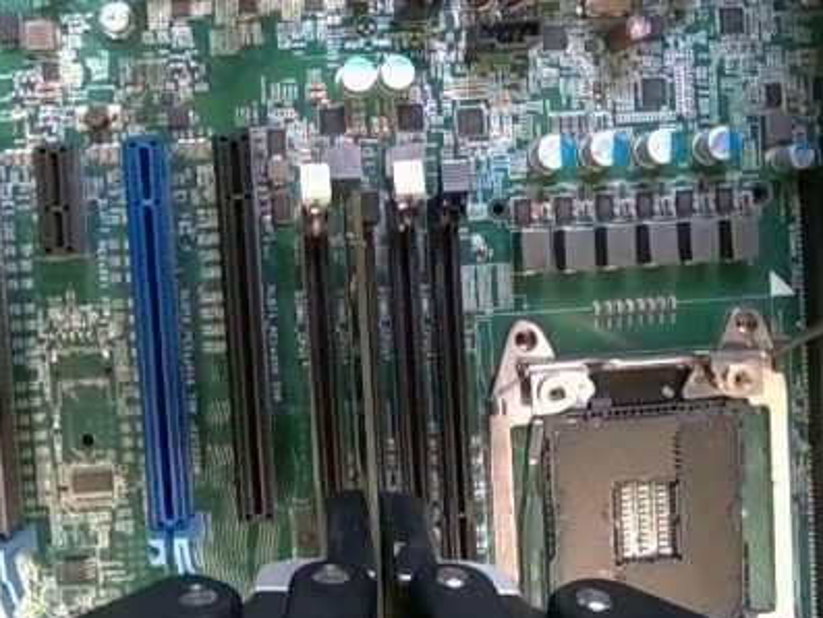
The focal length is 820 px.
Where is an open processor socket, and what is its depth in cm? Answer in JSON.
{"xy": [641, 502], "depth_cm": 20.3}
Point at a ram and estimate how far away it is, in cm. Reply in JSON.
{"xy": [361, 345], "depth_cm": 19.6}
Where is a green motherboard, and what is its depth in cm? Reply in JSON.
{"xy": [81, 96], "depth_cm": 19.4}
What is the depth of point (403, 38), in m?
0.20
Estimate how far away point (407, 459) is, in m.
0.20
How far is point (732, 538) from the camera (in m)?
0.20
